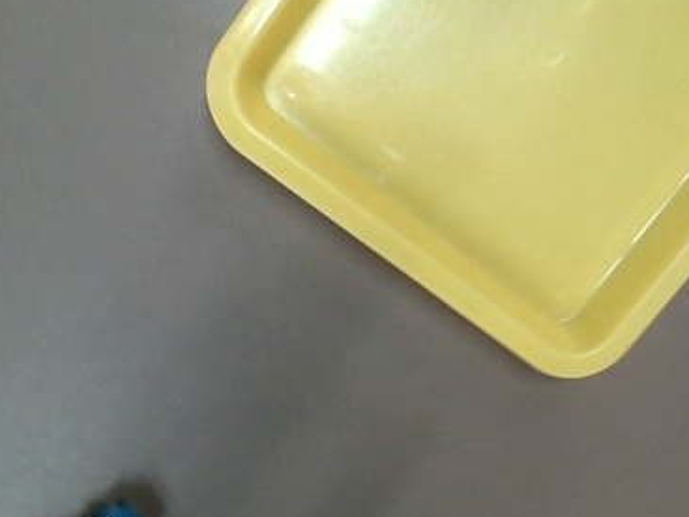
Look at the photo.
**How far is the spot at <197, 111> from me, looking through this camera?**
about 38.1 cm

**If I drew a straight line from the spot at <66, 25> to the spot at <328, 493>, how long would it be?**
about 29.0 cm

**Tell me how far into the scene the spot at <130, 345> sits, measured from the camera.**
about 40.8 cm

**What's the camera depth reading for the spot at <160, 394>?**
about 41.5 cm

